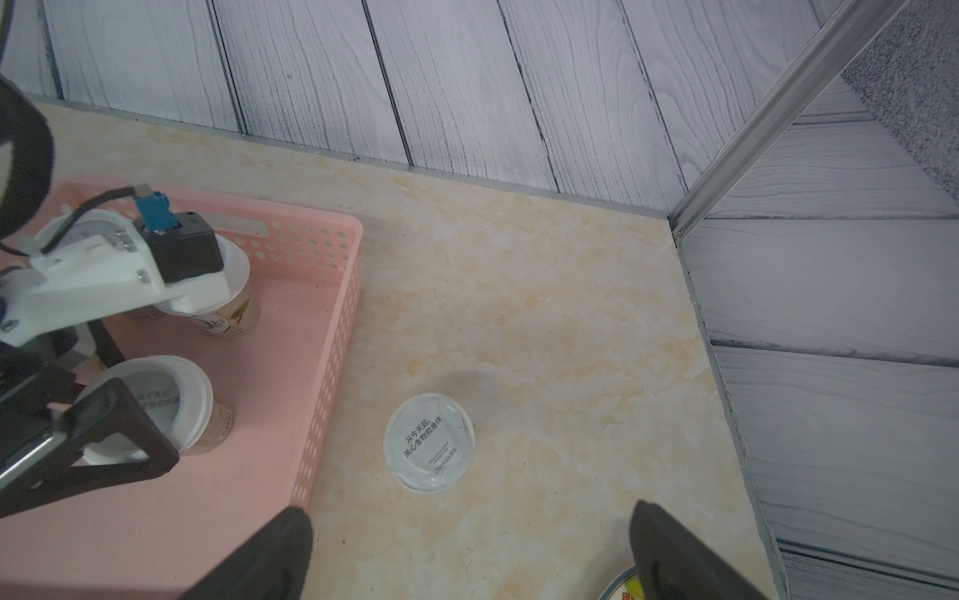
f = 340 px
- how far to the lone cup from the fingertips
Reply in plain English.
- I'd put it at 17.3 cm.
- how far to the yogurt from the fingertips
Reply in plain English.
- I'd put it at 24.6 cm.
